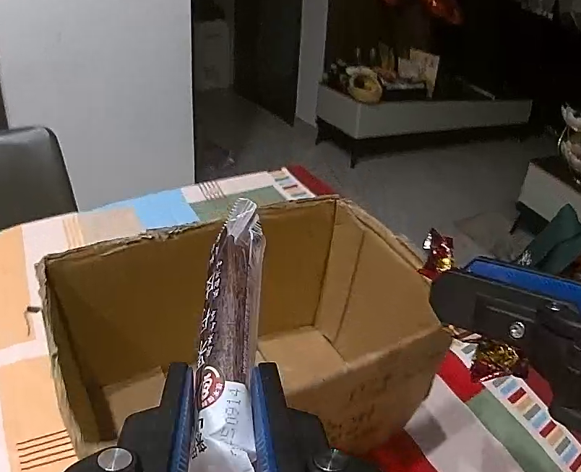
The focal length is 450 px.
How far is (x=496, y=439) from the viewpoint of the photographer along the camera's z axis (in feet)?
1.11

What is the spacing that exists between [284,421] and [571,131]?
230.4cm

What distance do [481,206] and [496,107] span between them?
110.3cm

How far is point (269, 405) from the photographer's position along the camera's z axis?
9.5 centimetres

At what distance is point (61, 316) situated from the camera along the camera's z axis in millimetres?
268

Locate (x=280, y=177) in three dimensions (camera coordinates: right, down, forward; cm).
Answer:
(-1.6, -9.2, 69.8)

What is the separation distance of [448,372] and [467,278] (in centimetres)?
30.4

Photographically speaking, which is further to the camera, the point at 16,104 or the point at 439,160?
the point at 439,160

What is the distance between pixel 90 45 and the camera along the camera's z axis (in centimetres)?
109.7

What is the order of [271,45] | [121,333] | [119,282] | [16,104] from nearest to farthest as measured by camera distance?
1. [119,282]
2. [121,333]
3. [16,104]
4. [271,45]

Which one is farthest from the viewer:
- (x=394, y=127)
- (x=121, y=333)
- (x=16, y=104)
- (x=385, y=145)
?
(x=385, y=145)

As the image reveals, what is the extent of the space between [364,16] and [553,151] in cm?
209.6

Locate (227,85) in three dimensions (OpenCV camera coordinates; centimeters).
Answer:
(-48.5, -124.2, 349.5)

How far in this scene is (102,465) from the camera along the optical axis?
0.07m

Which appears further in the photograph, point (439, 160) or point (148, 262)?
point (439, 160)

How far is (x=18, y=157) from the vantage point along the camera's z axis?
21.83 inches

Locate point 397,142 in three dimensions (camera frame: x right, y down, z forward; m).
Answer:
(0.681, -0.585, 2.714)

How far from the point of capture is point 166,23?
1.19 metres

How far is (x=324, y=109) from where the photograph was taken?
2.52m

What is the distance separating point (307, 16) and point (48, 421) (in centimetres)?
265.5

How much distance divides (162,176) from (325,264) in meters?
1.19

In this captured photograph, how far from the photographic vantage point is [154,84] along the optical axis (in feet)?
4.17

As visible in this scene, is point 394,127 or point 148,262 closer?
point 148,262
